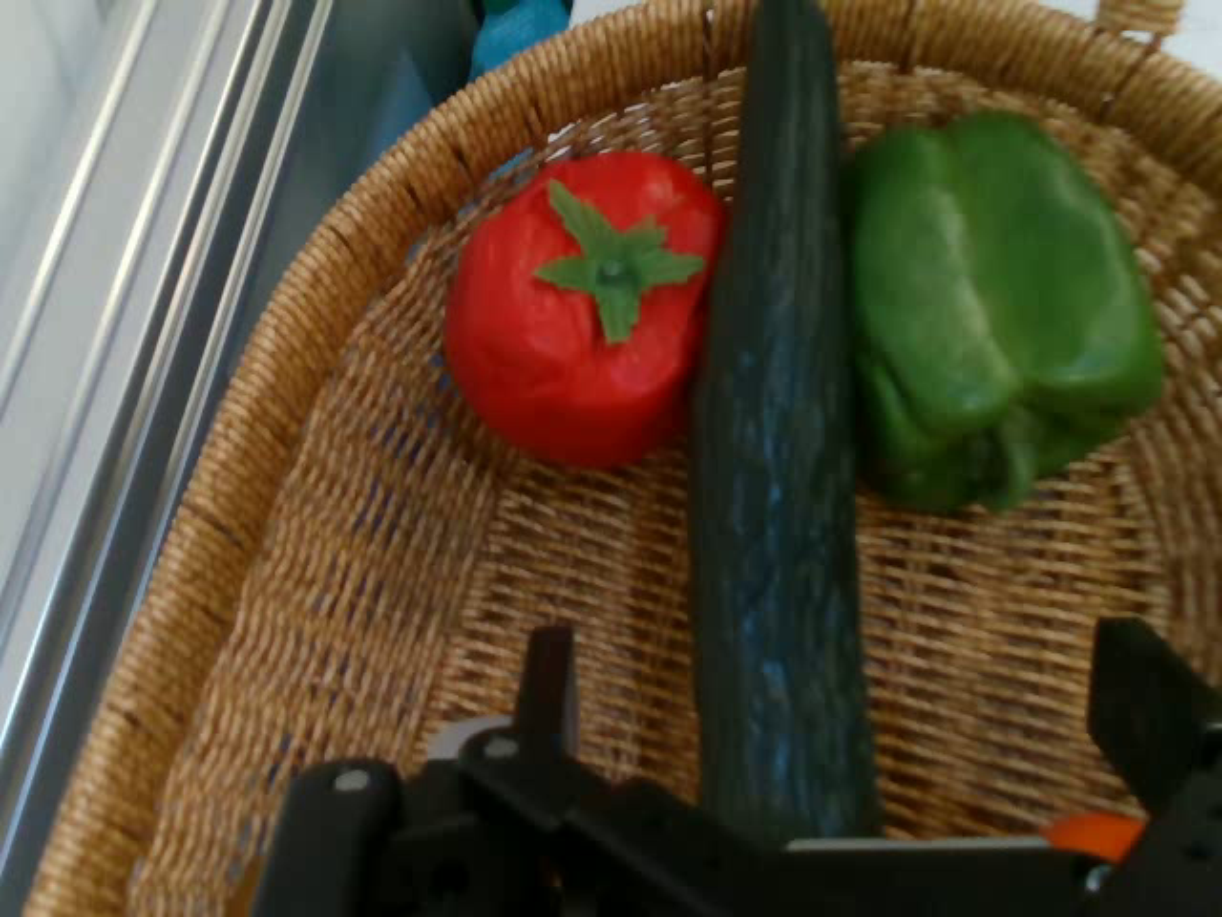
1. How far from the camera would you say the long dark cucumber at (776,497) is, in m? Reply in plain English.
The range from the camera to the long dark cucumber at (776,497) is 0.226 metres.
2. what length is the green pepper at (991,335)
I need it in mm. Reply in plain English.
Measured along its longest side, the green pepper at (991,335) is about 90 millimetres.
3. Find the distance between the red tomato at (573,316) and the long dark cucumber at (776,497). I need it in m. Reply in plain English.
Measured in 3D, the distance from the red tomato at (573,316) to the long dark cucumber at (776,497) is 0.062 metres.
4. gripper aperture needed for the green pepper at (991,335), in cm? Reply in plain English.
The green pepper at (991,335) measures 6.1 centimetres across.
